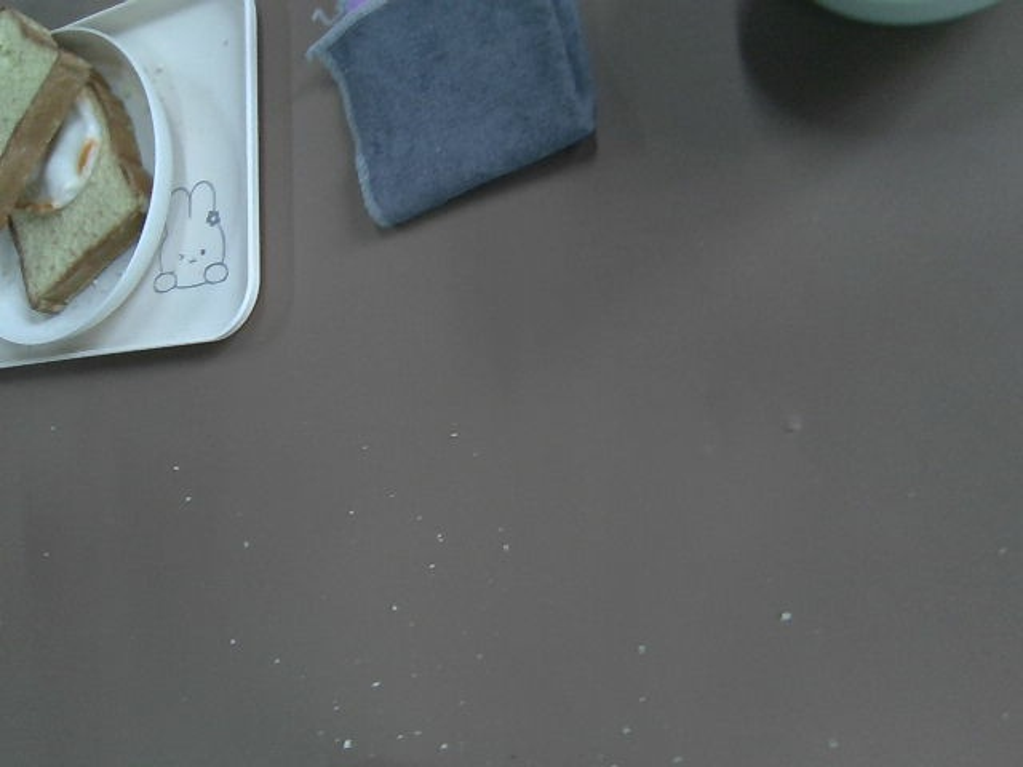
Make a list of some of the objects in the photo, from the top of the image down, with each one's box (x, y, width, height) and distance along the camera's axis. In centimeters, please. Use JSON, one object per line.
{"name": "blue cloth", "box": [308, 0, 287, 227], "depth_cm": 36.9}
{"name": "white tray", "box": [0, 0, 259, 368], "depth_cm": 45.1}
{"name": "bread slice", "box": [0, 8, 91, 222], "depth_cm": 43.5}
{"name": "white bowl", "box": [0, 27, 173, 318], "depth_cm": 50.7}
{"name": "bread slice", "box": [11, 74, 141, 239], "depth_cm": 46.3}

